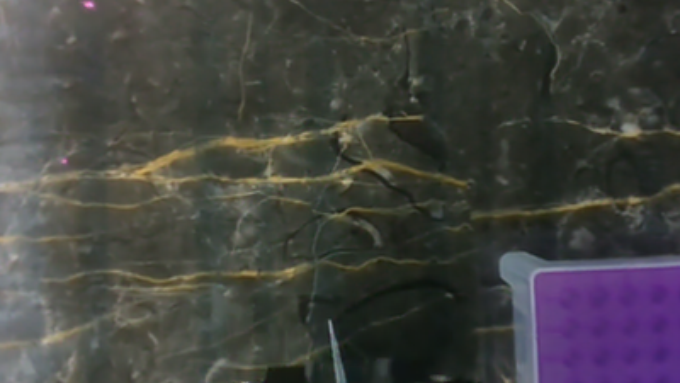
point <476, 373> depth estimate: 27.3 cm
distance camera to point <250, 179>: 26.8 cm
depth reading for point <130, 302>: 26.9 cm
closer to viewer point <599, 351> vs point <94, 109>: Point <599, 351>
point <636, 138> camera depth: 27.1 cm
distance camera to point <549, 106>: 27.0 cm
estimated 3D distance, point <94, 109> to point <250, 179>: 5.9 cm
